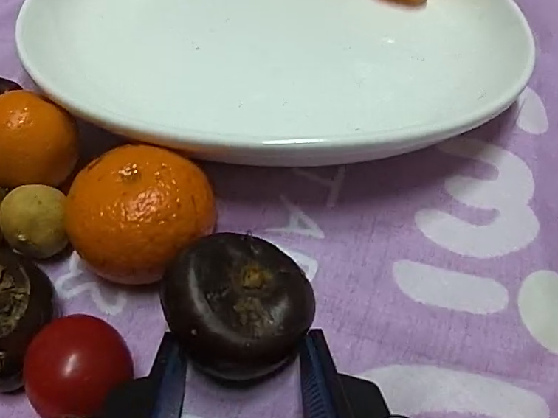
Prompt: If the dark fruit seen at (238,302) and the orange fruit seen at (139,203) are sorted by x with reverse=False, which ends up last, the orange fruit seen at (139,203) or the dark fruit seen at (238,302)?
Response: The dark fruit.

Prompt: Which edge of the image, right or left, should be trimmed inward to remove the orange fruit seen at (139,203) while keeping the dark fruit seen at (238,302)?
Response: Left.

